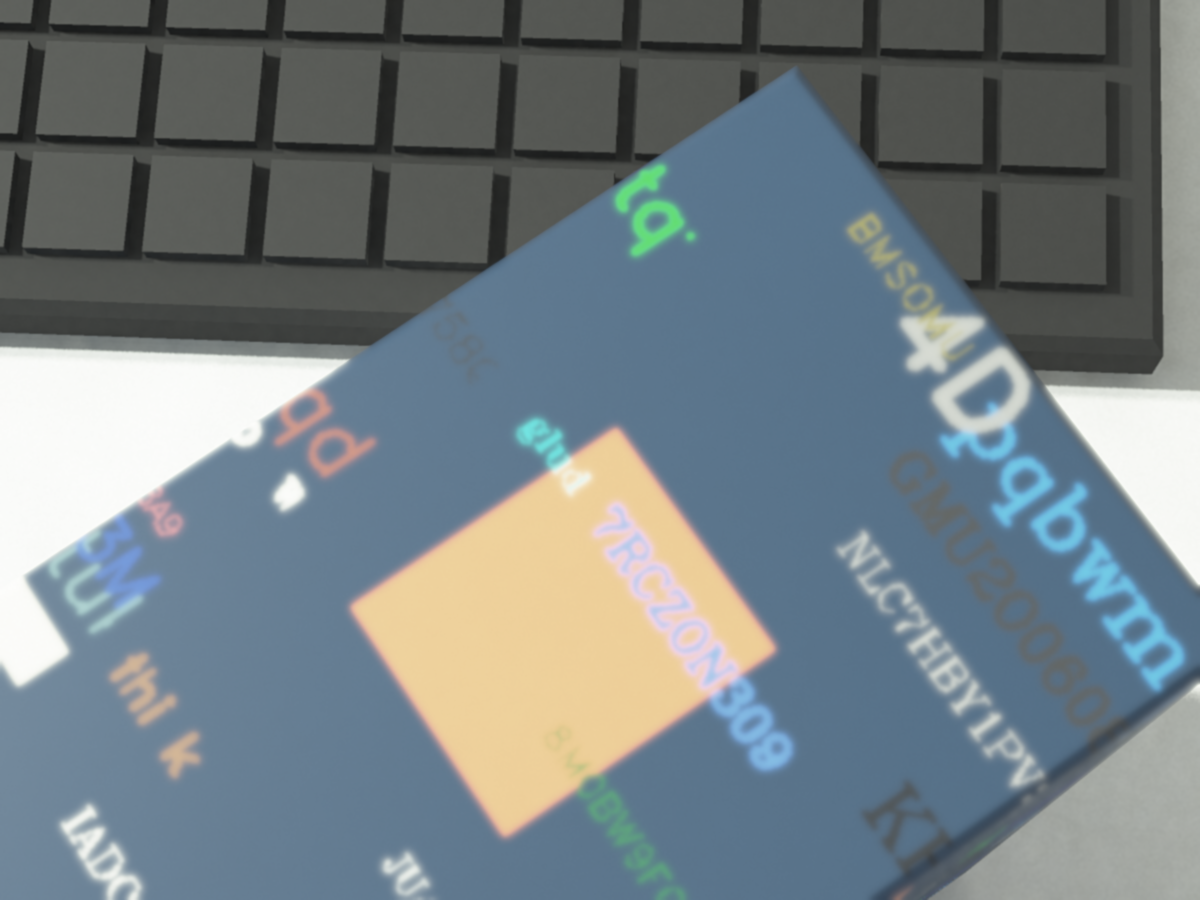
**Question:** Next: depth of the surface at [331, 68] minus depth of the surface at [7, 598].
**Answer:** The range offset of the surface at [331, 68] beyond the surface at [7, 598] is 20.3 centimeters.

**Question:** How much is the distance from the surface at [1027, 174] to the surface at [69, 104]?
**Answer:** The segment joining the surface at [1027, 174] and the surface at [69, 104] has a length of 15.2 centimeters.

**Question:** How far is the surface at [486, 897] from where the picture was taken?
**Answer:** Measured from the camera, the surface at [486, 897] is 17.0 centimeters away.

